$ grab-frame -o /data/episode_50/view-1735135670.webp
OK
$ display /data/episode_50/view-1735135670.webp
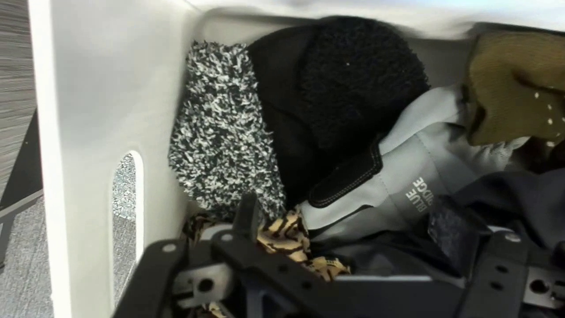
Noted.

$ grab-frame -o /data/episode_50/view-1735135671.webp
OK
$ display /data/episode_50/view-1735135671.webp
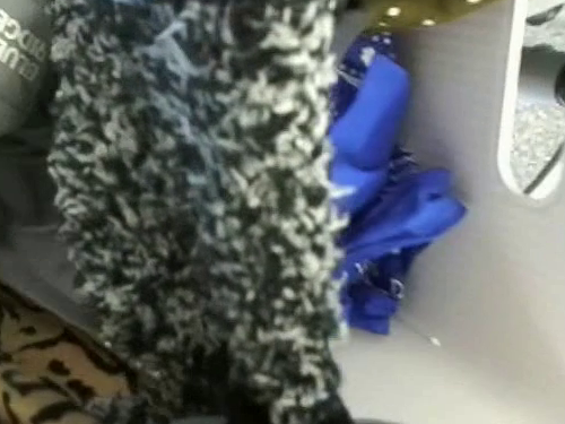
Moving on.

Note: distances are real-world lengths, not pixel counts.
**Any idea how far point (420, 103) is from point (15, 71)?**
0.19 meters

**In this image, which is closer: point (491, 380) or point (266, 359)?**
point (266, 359)

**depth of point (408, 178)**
0.40 meters

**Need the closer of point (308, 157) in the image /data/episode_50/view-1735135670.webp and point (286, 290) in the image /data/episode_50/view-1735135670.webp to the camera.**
point (286, 290) in the image /data/episode_50/view-1735135670.webp

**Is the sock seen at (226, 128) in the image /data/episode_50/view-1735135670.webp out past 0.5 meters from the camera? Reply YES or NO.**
NO

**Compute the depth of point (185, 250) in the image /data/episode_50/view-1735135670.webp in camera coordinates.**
0.11 meters

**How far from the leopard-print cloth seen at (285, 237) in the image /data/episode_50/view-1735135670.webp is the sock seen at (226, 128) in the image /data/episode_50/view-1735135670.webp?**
0.08 meters

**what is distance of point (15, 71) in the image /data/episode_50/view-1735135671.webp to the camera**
0.29 meters

